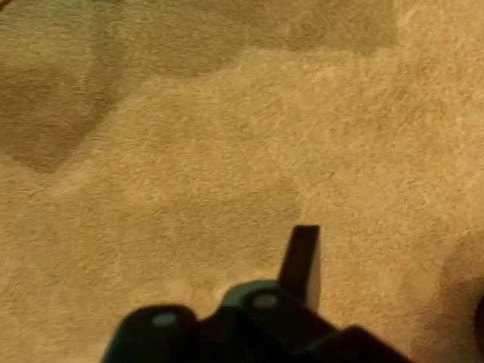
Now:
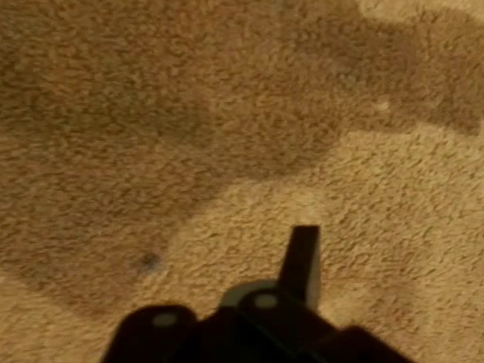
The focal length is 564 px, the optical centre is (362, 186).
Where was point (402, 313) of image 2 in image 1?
out of view
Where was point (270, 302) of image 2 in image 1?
on the gripper
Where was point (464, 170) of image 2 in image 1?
out of view
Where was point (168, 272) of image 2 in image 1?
out of view
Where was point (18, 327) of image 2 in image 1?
out of view
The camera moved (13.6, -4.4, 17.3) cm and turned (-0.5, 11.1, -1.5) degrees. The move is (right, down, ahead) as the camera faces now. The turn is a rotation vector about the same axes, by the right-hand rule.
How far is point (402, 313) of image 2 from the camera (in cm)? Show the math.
Match in image 1: out of view, so can't triangulate
Depth by eye: about 25.4 cm
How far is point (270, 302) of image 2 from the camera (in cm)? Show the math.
Match in image 1: it moves with the camera, so can't triangulate
Depth by eye: about 11.4 cm
